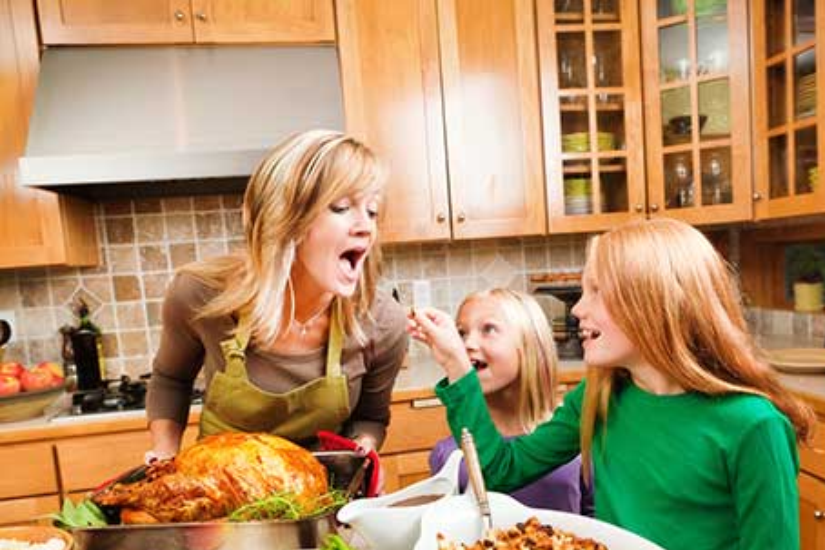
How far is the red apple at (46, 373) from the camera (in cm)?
244.3
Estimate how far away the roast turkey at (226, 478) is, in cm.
94.3
